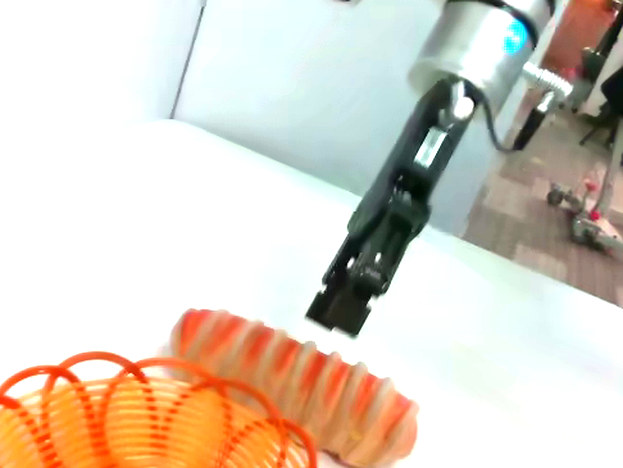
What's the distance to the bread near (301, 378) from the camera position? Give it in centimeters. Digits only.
38.9
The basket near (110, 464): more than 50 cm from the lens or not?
No
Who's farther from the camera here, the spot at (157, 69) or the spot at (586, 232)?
spot at (586, 232)
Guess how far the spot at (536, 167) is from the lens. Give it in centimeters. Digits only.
396.7
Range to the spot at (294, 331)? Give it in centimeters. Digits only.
50.0
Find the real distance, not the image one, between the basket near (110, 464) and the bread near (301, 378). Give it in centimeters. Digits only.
10.8
